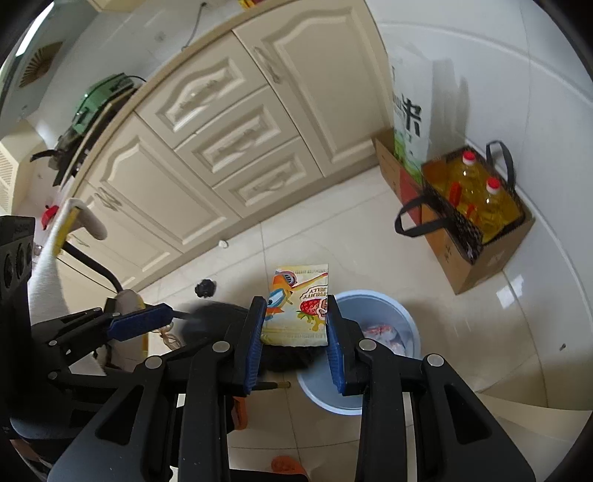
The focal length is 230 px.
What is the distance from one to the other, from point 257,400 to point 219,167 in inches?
34.16

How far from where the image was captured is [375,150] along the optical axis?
85.6cm

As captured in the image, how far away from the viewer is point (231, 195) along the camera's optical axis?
925 mm

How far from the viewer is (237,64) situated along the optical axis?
52.0 cm

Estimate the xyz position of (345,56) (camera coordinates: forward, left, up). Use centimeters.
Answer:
(53.9, -17.5, 60.6)

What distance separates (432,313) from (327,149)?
69.6 cm

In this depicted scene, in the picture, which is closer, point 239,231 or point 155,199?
point 155,199

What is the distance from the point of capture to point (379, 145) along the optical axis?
0.744m

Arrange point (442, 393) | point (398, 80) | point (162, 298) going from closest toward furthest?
point (442, 393) → point (398, 80) → point (162, 298)

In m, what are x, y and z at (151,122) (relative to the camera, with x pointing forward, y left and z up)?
(0.591, 0.477, 0.413)

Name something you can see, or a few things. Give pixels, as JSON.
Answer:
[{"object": "bin", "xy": [404, 326]}]

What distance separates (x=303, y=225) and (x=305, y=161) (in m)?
0.267

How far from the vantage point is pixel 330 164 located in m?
0.898

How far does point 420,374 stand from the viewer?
64 millimetres

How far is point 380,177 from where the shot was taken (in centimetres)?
90.5

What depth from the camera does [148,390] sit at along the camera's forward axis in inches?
2.03

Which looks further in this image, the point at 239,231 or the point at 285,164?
the point at 239,231

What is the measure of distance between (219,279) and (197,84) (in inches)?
32.67
